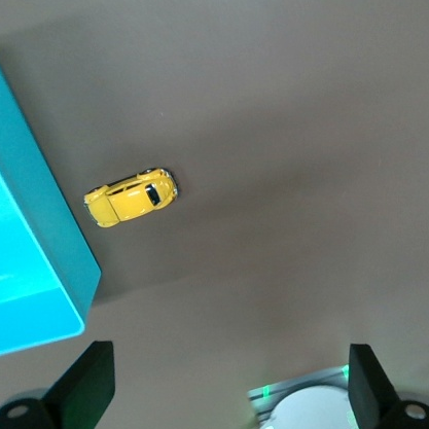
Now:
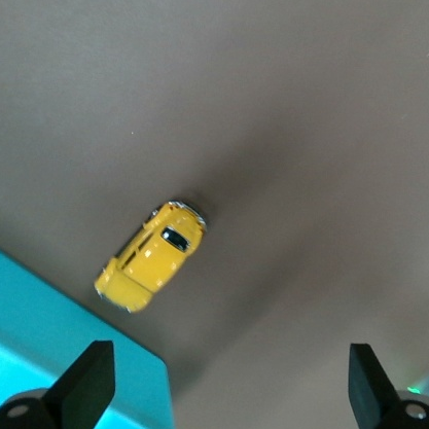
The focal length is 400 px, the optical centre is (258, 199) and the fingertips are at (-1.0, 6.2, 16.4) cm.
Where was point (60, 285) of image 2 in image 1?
[61, 184]
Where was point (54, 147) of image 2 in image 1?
[107, 97]
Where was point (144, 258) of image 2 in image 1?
[126, 196]
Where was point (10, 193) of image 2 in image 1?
[64, 110]
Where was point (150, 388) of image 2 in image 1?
[85, 285]
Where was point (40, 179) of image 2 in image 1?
[88, 111]
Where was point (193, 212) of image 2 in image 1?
[173, 183]
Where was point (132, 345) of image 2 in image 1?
[86, 248]
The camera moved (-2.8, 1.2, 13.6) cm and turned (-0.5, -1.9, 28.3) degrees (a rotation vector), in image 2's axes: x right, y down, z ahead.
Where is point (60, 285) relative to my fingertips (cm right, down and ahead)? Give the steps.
In image 1: (61, 184)
Lens distortion: small
Without the rotation = (61, 184) rotated by (0.5, 1.9, -28.3) degrees = (92, 271)
Parallax in x = 92 - 60 = 32 px
Pixels from centre = 92 - 258 = -166 px
Depth = (focal length · move right - pixels from centre · move ahead) / parallax = (400 · (-2.8) - (-166) · 13.6) / 32 = (-1120 - (-2257.6)) / 32 = 1137.6 / 32 = 35.5 cm
Right of the camera ≈ -17.8 cm
Down from the camera ≈ 7.7 cm
Offset = (right, down, depth) - fingertips = (-17.8, 7.7, 35.5) - (-1.0, 6.2, 16.4) = (-16.8, 1.5, 19.1) cm
Between the fingers? no
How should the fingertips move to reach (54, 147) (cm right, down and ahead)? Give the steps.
In image 1: (107, 97)
Lens distortion: small
Without the rotation = (107, 97) rotated by (0.5, 1.9, -28.3) degrees = (91, 174)
Parallax in x = 91 - 54 = 37 px
Pixels from centre = 91 - 258 = -167 px
Depth = (focal length · move right - pixels from centre · move ahead) / parallax = (400 · (-2.8) - (-167) · 13.6) / 37 = (-1120 - (-2271.2)) / 37 = 1151.2 / 37 = 31.1 cm
Right of the camera ≈ -16.0 cm
Down from the camera ≈ -4.1 cm
Offset = (right, down, depth) - fingertips = (-16.0, -4.1, 31.1) - (-1.0, 6.2, 16.4) = (-15.0, -10.3, 14.7) cm
Between the fingers? no
